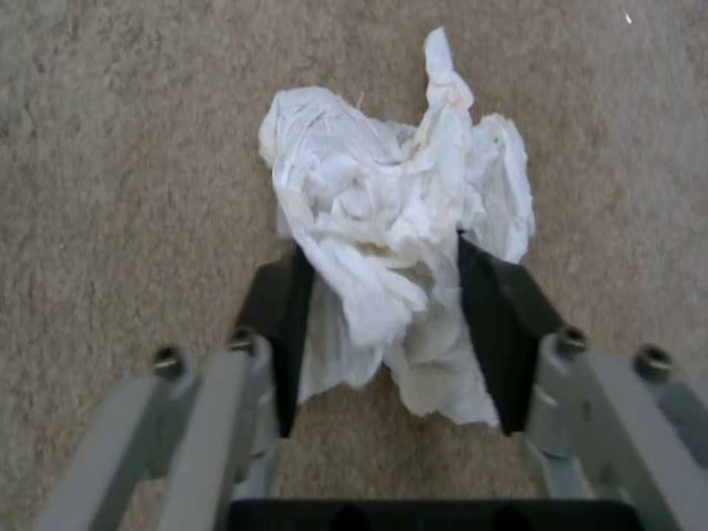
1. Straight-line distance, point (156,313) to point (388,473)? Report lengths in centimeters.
Close to 9.3 cm.
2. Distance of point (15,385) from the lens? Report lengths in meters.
About 0.116 m from the camera.
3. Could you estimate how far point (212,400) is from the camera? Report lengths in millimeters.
Roughly 65 mm.
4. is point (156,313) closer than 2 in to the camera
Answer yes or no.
No.
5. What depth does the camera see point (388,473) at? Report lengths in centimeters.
I'd say 12.9 cm.
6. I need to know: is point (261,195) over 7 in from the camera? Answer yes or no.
No.
